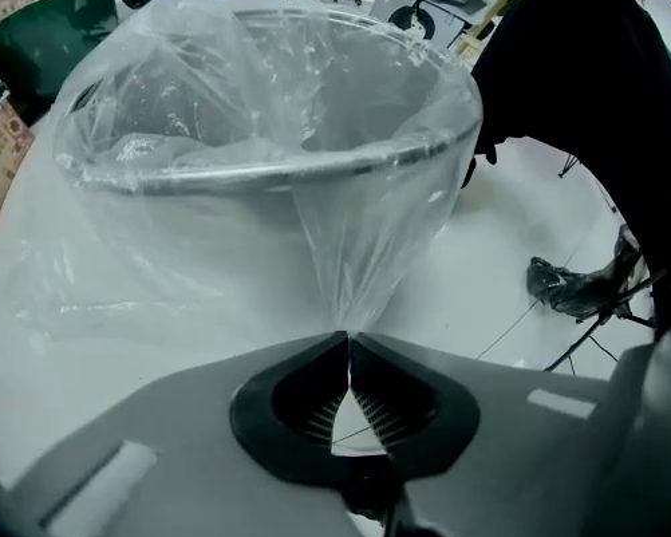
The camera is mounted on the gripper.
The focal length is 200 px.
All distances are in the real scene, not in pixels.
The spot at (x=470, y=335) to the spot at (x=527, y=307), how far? Around 192 mm
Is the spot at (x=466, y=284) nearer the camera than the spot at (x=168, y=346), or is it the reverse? The spot at (x=168, y=346)
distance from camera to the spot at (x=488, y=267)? Around 386 mm
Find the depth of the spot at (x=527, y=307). Around 368 mm
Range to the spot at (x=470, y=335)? Around 343 mm
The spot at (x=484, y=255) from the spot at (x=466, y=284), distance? Around 94 mm
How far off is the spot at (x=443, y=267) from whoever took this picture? Around 377 mm
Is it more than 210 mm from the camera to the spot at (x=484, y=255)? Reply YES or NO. YES
